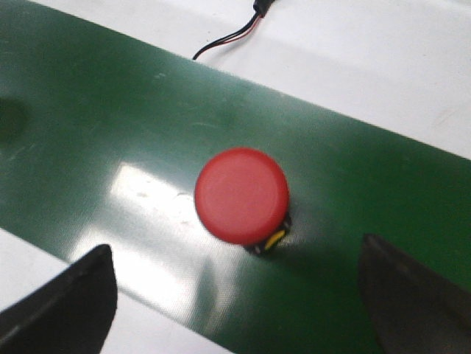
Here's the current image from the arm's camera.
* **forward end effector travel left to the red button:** 1.3 cm
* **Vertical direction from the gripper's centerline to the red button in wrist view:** Up
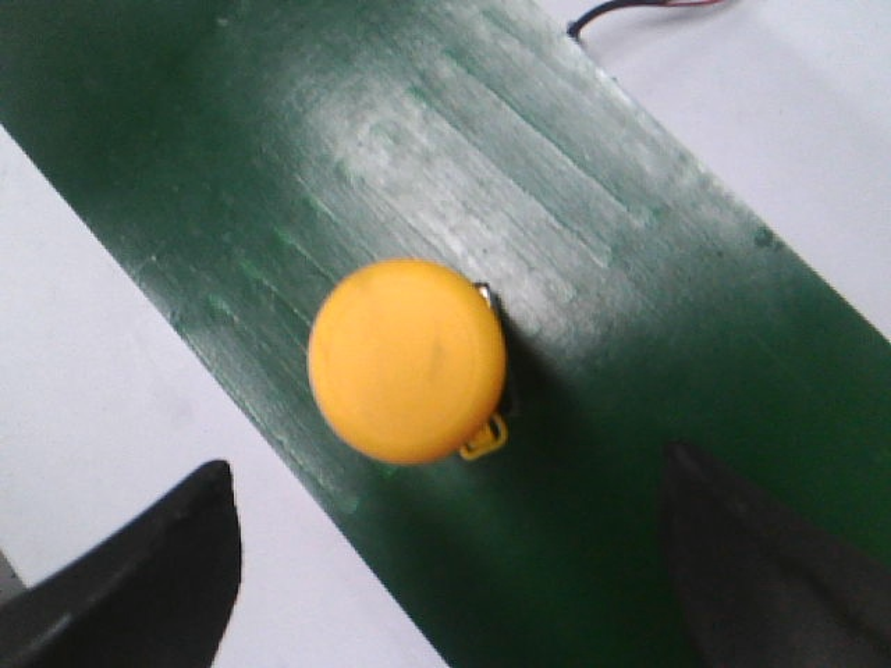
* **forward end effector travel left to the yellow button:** 2.0 cm
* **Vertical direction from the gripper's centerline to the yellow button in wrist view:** Up
